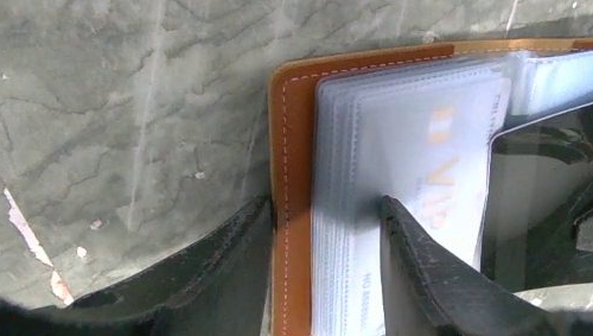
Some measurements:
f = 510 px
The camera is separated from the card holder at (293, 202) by 6.0 inches.
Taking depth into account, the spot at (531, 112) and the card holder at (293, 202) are 3.2 inches apart.
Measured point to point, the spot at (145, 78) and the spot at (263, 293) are 2.4 inches apart.
